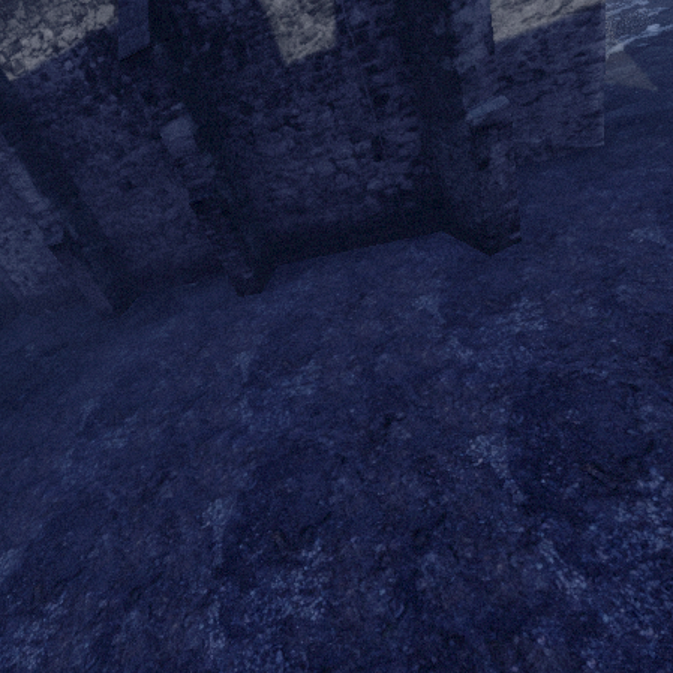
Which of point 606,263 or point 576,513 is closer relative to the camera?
point 576,513

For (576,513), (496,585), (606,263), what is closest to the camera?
(496,585)

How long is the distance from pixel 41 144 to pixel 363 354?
897 centimetres

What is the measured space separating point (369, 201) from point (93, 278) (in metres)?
6.92

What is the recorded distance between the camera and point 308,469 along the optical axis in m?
5.94

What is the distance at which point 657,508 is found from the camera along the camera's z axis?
172 inches

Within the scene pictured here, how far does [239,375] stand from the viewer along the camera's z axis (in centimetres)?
817

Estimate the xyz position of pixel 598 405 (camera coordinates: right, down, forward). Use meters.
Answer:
(2.85, 0.78, 5.47)

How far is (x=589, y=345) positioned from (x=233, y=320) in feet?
21.2

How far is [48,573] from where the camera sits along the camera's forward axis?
5801mm

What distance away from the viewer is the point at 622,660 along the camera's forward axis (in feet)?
11.6

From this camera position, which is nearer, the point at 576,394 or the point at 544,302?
the point at 576,394

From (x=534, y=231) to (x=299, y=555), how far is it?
6.90m

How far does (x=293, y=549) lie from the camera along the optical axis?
506 centimetres

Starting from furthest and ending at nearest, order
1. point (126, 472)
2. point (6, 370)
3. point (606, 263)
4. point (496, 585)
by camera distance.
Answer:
point (6, 370) > point (606, 263) > point (126, 472) > point (496, 585)

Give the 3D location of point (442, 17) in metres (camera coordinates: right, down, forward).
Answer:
(1.40, -4.29, 7.01)

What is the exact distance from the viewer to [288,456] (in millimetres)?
6238

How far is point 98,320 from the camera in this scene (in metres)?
12.5

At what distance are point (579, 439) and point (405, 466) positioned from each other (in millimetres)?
1826

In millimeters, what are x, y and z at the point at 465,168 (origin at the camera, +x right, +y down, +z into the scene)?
(2053, -2687, 8234)

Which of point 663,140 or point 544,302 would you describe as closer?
point 544,302

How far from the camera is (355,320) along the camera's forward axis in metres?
8.42

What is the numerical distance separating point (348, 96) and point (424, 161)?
1.79 metres
